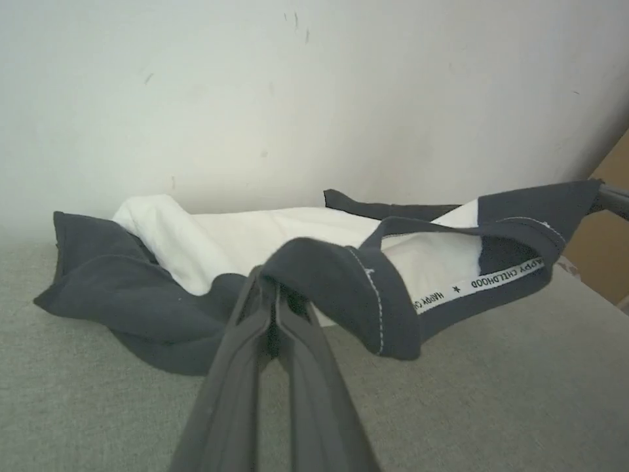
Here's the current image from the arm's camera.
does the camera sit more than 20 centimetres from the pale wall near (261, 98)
Yes
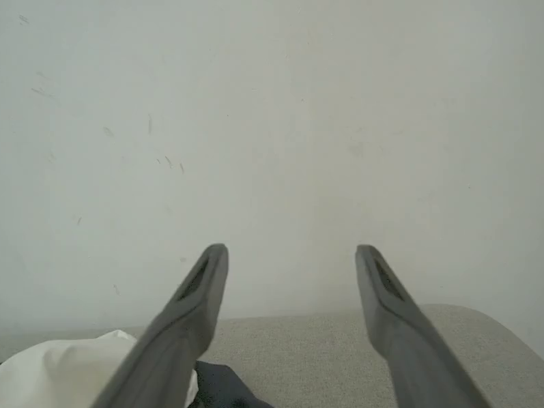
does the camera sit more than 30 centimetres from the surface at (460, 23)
Yes
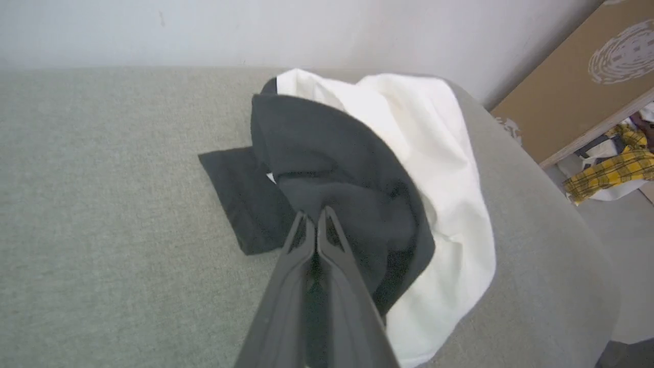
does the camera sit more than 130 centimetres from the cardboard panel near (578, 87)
No
